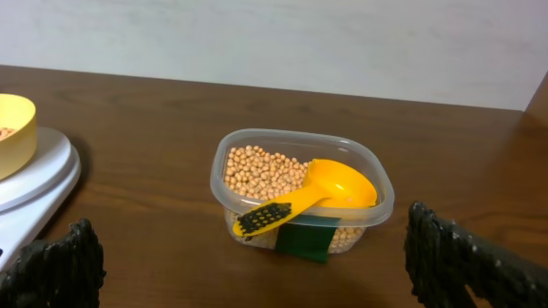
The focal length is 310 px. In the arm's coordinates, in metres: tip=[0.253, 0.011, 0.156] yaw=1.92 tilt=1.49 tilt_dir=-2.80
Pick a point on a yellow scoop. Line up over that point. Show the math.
Yellow scoop: pixel (336, 183)
Spot straight below the gripper: below the image
Error right in the image ≈ 0.098 m
Error up in the image ≈ 0.175 m
Image right, in the arm's axes = (cos(yaw), sin(yaw)) = (cos(1.92), sin(1.92)) = (-0.342, 0.940)
Image up, in the arm's axes = (-sin(yaw), cos(yaw)) = (-0.940, -0.342)
Move = error right × image right + error up × image up = 0.098 × (-0.342, 0.940) + 0.175 × (-0.940, -0.342) = (-0.198, 0.032) m
Target = tip + move = (0.253, 0.011) + (-0.198, 0.032) = (0.055, 0.043) m
Length of the move = √((-0.198)² + 0.032²) = 0.201 m
Lined up before the move (within 0.02 m)? 0.201 ≥ 0.02, so no
